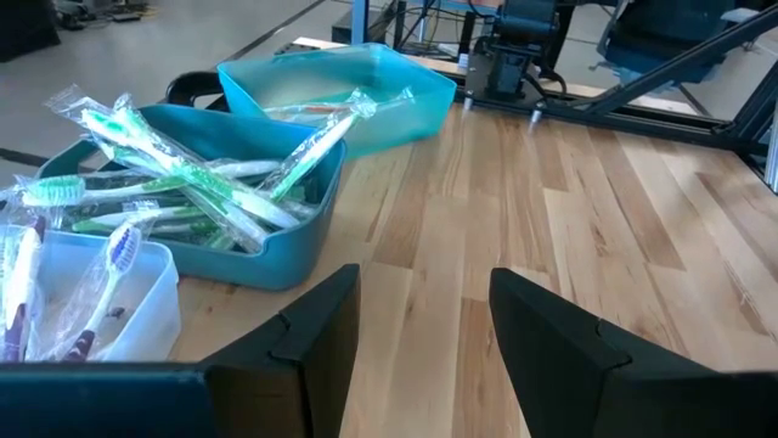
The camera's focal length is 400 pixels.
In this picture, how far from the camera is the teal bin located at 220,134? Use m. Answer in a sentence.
The camera is 0.370 metres from the teal bin located at 220,134.
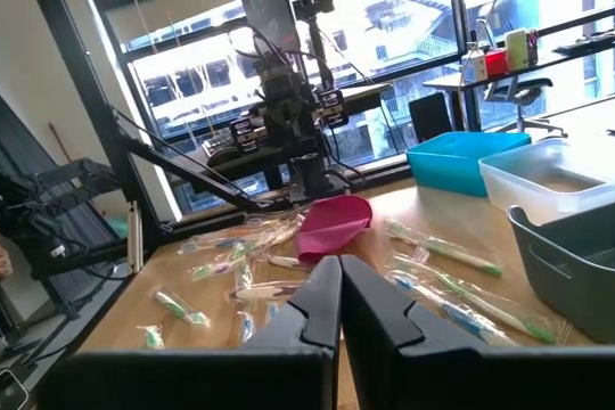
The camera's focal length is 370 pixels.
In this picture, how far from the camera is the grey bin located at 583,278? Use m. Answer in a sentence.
The camera is 0.260 metres from the grey bin.
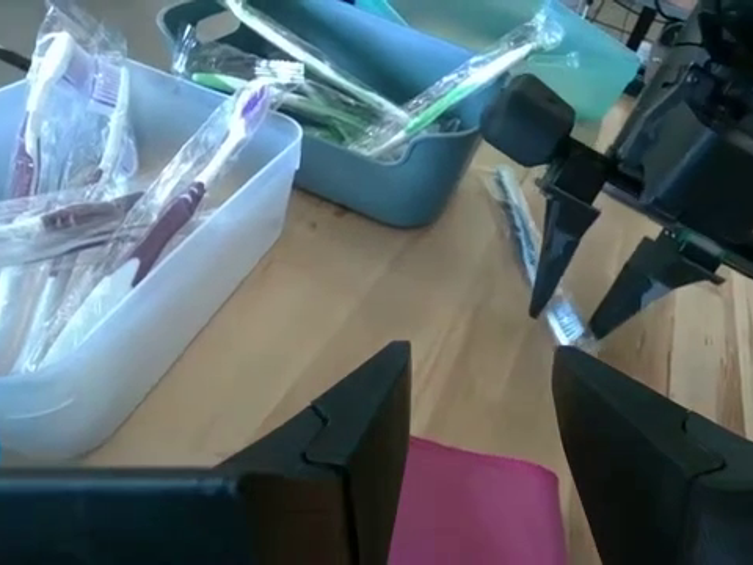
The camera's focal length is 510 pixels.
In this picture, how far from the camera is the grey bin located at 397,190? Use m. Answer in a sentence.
The camera is 0.303 metres from the grey bin.
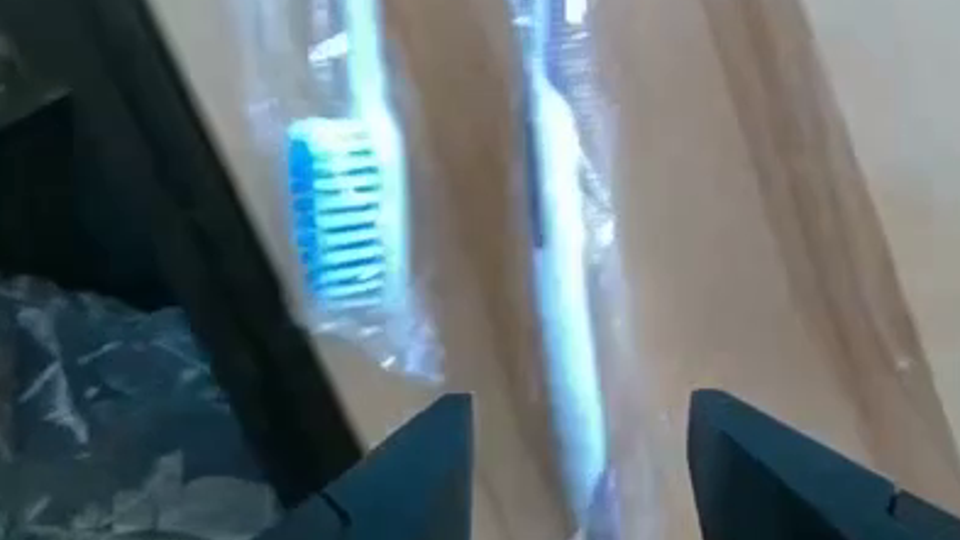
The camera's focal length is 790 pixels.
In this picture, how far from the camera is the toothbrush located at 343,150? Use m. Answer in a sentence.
The camera is 0.122 metres from the toothbrush located at 343,150.
